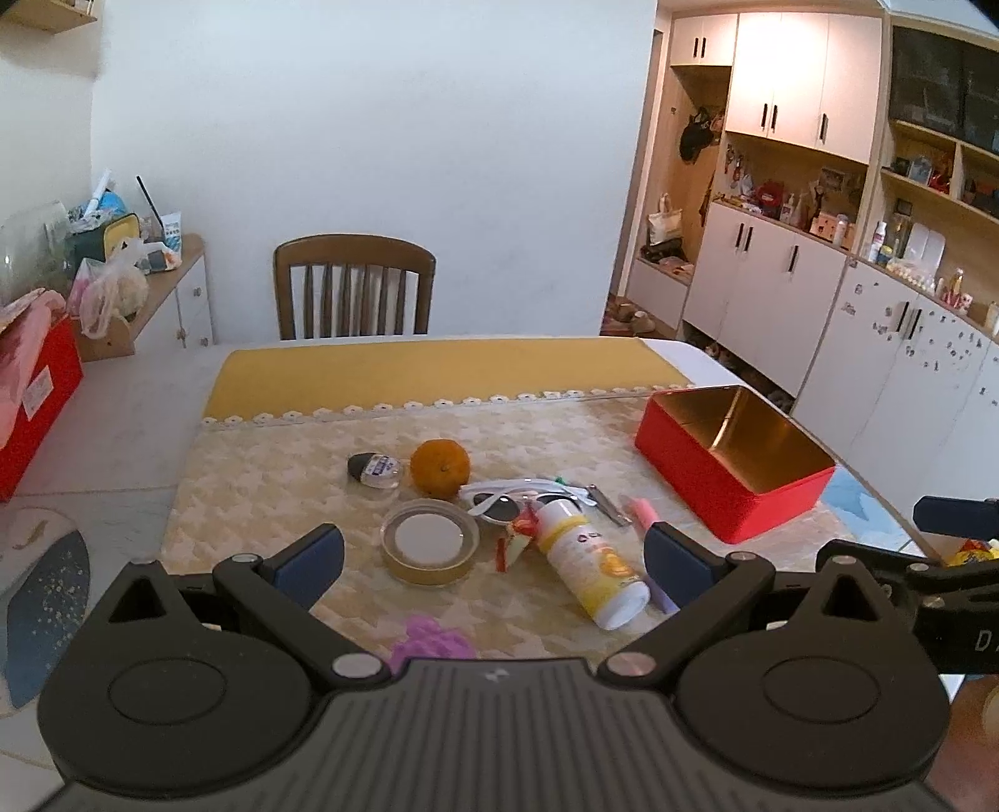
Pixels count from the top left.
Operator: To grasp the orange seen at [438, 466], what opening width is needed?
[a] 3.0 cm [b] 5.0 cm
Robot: [b]
